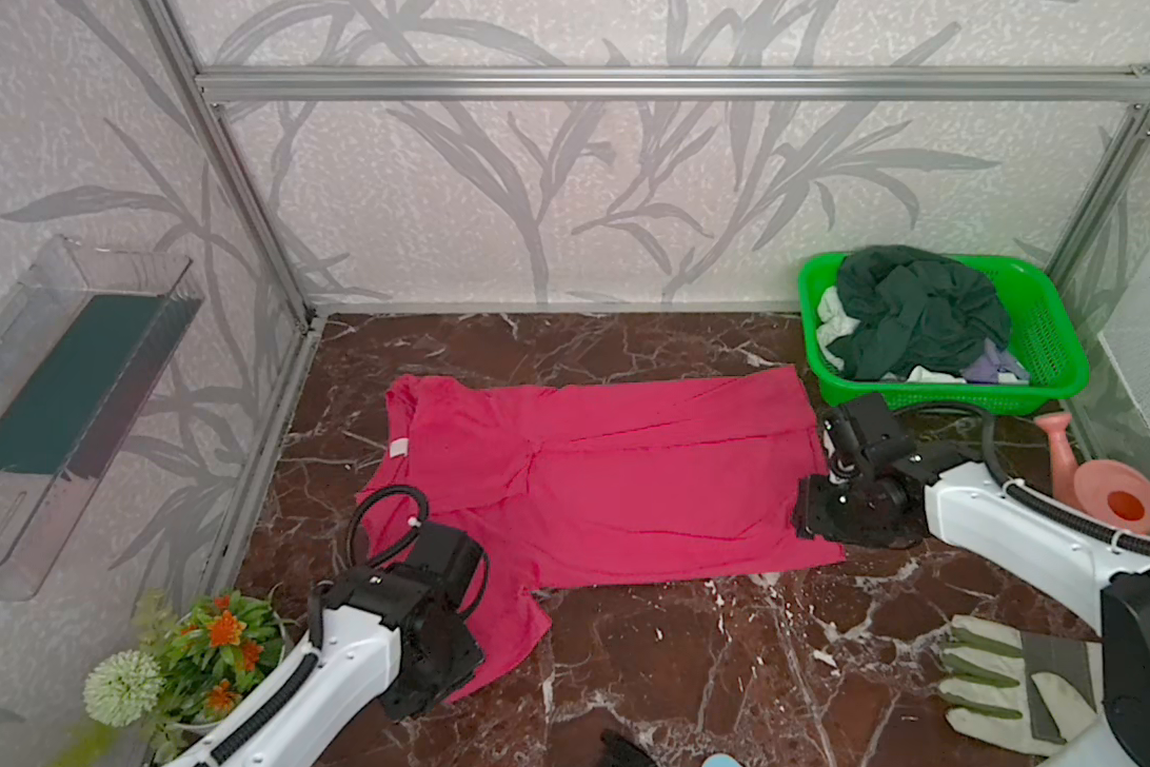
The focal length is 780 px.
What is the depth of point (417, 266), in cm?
121.9
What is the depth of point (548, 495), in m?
1.014
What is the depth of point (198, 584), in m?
0.999
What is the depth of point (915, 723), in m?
0.841
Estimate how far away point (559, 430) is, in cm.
110.1
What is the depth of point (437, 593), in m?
0.640
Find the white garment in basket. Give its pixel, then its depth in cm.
(835, 322), 118.6 cm
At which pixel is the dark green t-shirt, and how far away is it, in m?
(914, 307), 1.065 m
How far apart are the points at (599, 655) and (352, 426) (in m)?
0.491
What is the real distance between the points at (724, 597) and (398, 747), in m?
0.395
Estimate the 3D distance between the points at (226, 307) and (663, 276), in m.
0.640
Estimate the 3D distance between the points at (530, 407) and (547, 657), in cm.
35.5
